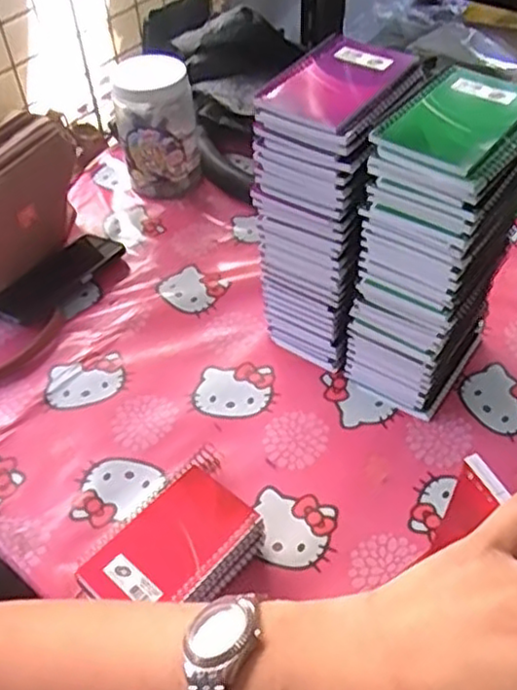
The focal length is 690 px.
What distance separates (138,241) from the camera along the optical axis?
0.92m

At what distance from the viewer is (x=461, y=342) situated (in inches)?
28.49

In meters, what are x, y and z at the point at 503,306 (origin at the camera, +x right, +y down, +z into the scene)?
(0.275, -0.044, 0.762)

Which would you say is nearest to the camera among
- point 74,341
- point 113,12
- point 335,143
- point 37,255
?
point 335,143

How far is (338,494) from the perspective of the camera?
624 millimetres

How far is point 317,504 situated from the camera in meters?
0.62

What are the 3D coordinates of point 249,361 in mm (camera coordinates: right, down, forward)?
(-9, 18, 741)

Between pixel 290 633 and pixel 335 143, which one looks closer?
pixel 290 633

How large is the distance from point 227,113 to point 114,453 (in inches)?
20.44

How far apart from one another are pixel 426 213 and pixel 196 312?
0.35 m

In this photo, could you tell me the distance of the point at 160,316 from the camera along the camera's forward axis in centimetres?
79.5

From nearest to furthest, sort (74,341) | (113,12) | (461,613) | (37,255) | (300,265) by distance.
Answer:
(461,613)
(300,265)
(74,341)
(37,255)
(113,12)

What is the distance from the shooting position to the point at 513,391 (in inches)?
27.18

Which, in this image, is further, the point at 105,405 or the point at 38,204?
the point at 38,204

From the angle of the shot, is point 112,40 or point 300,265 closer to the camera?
point 300,265

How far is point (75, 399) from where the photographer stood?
718 mm

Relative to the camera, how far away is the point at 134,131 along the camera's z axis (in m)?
0.88

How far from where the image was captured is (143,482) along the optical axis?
2.115ft

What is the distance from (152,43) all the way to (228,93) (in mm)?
186

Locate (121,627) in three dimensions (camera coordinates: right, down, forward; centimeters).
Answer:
(-5.6, 11.5, 28.0)

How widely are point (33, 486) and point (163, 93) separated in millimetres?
513

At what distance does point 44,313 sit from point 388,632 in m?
0.62

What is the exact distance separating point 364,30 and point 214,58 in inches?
17.54
